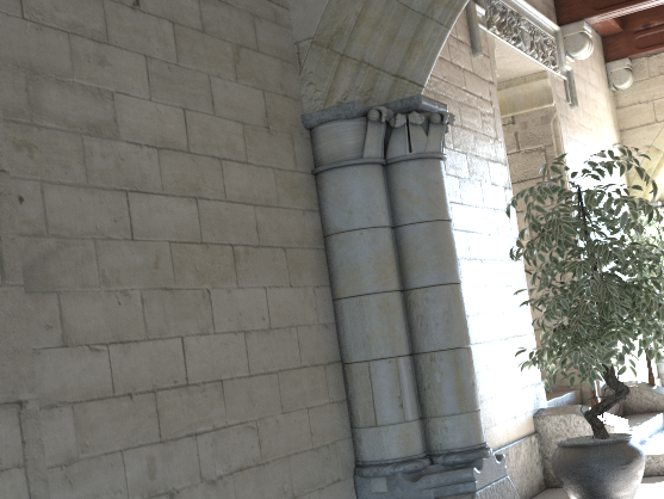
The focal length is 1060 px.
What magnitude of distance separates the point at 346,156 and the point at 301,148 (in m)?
0.17

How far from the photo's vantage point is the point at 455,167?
529 centimetres

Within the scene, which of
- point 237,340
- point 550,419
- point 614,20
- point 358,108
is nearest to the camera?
point 237,340

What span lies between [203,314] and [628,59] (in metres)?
6.80

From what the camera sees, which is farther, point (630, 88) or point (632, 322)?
point (630, 88)

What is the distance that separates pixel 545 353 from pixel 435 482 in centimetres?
160

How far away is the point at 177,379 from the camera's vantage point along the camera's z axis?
2.89 metres

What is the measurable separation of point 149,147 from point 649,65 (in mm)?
6947

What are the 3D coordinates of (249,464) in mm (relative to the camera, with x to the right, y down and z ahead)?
(-247, 649, 3149)

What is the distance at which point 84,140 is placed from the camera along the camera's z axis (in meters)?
2.71

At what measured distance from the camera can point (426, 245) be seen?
3.83 meters

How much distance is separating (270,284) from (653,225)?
5557 millimetres

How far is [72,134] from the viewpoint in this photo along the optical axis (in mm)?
2673

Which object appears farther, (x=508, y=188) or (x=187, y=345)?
(x=508, y=188)

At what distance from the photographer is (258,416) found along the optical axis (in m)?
3.24

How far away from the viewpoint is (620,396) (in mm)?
4831

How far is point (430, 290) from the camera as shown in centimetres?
382

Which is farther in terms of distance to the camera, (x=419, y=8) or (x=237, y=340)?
(x=419, y=8)

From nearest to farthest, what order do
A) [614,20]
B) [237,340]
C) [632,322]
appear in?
[237,340] < [632,322] < [614,20]

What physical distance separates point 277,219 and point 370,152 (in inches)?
18.3

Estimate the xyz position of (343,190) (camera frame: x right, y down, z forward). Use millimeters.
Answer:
(40, -208, 3781)

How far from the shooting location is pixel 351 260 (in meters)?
3.76

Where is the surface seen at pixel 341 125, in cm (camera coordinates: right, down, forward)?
(3, -44, 381)
